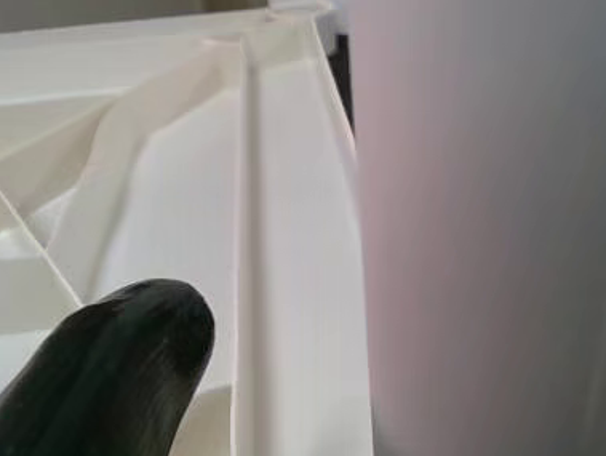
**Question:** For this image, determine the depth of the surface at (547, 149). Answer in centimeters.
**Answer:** 4.6 cm from the camera.

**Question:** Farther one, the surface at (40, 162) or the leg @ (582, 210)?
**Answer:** It's the surface at (40, 162).

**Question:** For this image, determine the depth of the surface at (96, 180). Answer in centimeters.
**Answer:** Depth: 31.1 cm.

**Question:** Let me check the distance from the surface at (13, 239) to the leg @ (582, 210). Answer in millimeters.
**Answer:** Around 271 mm.

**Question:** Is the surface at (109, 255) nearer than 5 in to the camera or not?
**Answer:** no

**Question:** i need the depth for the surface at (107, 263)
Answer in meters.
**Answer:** Approximately 0.245 m.

